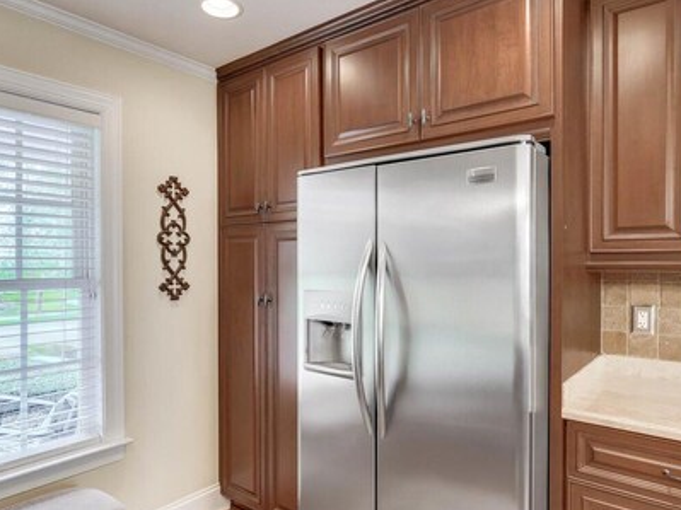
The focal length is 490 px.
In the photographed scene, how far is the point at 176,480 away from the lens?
2.56 meters

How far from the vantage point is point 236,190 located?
2.67m

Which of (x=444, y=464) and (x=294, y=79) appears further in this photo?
(x=294, y=79)

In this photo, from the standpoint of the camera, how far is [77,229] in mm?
2243

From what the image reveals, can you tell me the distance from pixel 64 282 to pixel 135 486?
41.8 inches

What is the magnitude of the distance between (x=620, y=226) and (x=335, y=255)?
106cm

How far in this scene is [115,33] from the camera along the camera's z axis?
2347 mm

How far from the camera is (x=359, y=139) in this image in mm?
2119

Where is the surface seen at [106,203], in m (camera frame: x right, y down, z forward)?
(-1.08, -0.23, 2.30)

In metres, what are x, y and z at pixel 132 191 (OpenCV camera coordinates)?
(-1.00, -0.30, 2.41)

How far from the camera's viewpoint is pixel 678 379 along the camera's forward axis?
6.33 ft

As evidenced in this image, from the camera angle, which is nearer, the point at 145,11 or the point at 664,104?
the point at 664,104

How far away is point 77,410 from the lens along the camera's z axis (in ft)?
7.24

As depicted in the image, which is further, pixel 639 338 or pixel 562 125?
pixel 639 338

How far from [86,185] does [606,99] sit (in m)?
2.19

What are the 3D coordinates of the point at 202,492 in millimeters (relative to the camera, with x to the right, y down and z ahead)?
(-760, 1308, 2662)

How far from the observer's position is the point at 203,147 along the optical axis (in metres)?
2.73

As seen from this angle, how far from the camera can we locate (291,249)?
238 cm

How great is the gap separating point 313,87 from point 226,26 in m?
0.47

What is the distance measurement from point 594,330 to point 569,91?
98 centimetres

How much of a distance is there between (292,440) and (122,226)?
4.30 feet
